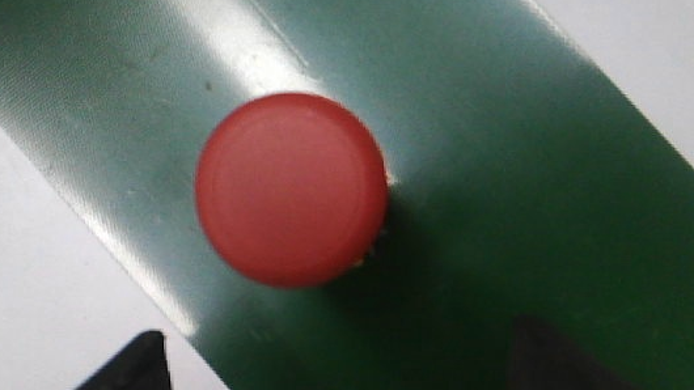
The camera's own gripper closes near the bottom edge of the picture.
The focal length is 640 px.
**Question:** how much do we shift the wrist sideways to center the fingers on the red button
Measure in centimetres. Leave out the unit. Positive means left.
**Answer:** +1.0

